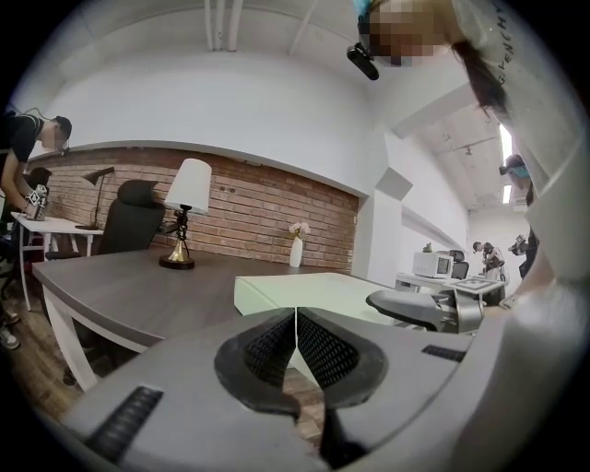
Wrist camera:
Q1. How far does the camera sit from the small vase seen at (296, 251)? Tell me briefly.
A1. About 35.2 inches.

Q2. The folder seen at (303, 289) is how far from the camera? Tell me briefly.
A2. About 9.0 inches.

Q3. Is pixel (249, 158) less than 20 inches away from where the picture was taken? (Y/N)
A3. N.

